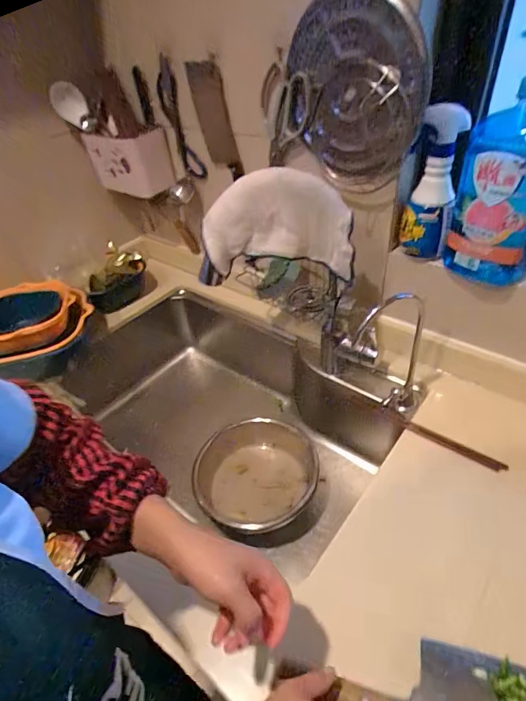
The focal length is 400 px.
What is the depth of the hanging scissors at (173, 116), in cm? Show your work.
Opposite edges: (159, 55), (201, 180)
Real size across the line of sight ≈ 26.7 cm
Size in the image = √((201 - 159)² + (180 - 55)²) = 132 px
Depth = focal length · real size / size in the image = 400 · 26.7 / 132 = 80.9 cm
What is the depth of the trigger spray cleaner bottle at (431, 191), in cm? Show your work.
Opposite edges: (451, 103), (417, 259)
Real size across the line of sight ≈ 22.8 cm
Size in the image = √((451 - 417)² + (259 - 103)²) = 160 px
Depth = focal length · real size / size in the image = 400 · 22.8 / 160 = 57.0 cm
